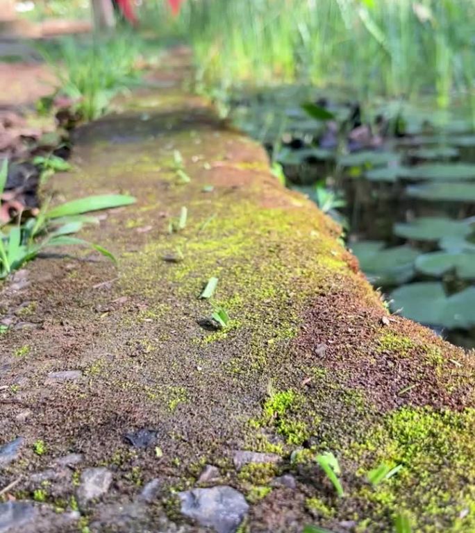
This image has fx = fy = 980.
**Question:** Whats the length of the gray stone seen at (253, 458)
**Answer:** 0.018 m.

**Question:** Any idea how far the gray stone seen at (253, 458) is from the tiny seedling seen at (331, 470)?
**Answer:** 0.031 m.

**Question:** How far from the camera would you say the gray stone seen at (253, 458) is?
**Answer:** 0.371 m.

